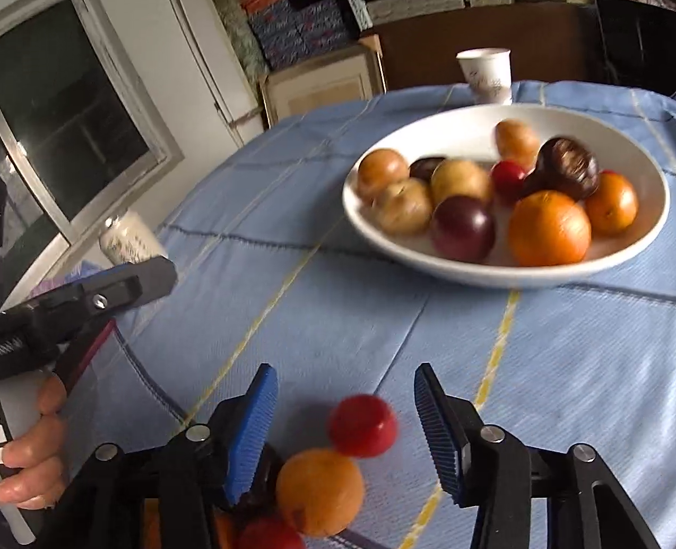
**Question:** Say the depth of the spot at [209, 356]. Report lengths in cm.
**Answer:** 23

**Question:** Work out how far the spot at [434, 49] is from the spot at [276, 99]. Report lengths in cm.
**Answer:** 79

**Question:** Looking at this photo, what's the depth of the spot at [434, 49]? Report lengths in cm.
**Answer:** 99

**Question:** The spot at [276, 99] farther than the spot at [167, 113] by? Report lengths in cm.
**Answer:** 26

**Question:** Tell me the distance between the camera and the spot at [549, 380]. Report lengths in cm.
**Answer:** 13

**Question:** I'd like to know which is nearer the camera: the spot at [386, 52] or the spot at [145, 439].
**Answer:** spot at [145, 439]

